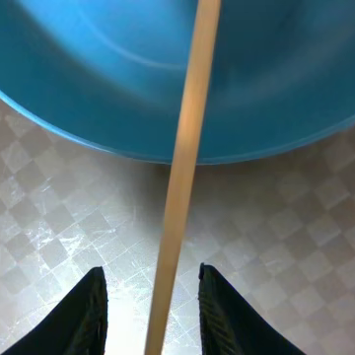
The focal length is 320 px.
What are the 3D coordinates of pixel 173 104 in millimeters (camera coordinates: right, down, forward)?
(-2, -33, 145)

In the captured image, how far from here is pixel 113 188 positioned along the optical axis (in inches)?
5.99

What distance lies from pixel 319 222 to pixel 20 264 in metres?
0.146

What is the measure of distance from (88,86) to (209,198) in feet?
0.248

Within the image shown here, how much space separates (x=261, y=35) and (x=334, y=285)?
0.120 meters

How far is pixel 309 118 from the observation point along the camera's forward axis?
0.112 m

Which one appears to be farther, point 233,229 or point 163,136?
point 233,229

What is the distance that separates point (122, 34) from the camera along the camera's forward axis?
146 mm

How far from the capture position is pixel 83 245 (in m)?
0.153

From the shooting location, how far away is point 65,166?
0.151 metres

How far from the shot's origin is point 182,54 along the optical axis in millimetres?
147

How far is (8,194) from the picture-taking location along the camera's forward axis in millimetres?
151

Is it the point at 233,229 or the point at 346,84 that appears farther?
the point at 233,229

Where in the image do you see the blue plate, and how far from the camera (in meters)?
(80, 68), 0.140 meters

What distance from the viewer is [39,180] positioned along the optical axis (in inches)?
5.94

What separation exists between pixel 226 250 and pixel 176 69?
0.088 meters

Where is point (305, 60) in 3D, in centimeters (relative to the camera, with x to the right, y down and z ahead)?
(5.3, -4.9, 14.0)

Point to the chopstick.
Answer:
[184, 148]
